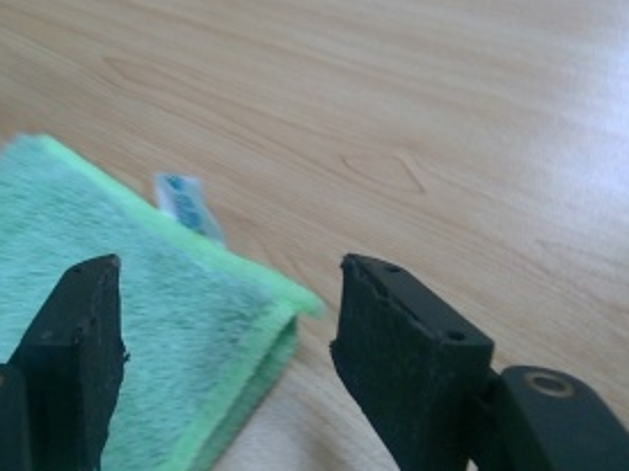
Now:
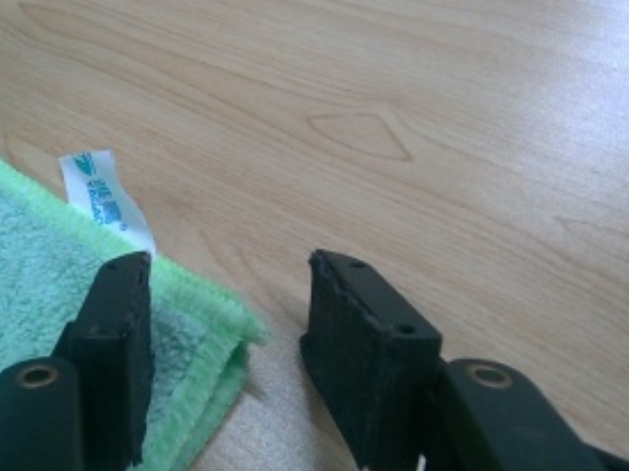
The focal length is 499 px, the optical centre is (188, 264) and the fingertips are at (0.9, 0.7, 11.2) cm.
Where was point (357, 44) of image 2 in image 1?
[382, 100]
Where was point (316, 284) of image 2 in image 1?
[349, 289]
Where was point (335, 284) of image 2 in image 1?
[373, 289]
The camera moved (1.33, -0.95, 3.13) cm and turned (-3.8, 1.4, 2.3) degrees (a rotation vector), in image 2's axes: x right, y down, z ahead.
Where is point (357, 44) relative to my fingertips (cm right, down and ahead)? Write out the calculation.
Same point in image 1: (382, 100)
Lens distortion: small, but the shift is too small to rely on once the turn is undone
Depth ≈ 16.3 cm
Right of the camera = (x - centre x) * depth / focal length = (357 - 188) * 16.3 / 499 = 5.5 cm
Down from the camera = (y - centre y) * depth / focal length = (44 - 264) * 16.3 / 499 = -7.2 cm
From the fingertips = (right, down, depth) - fingertips = (5.5, -7.2, 16.3) - (0.9, 0.7, 11.2) = (4.6, -7.9, 5.1) cm
Is that point where the fingertips would close? no
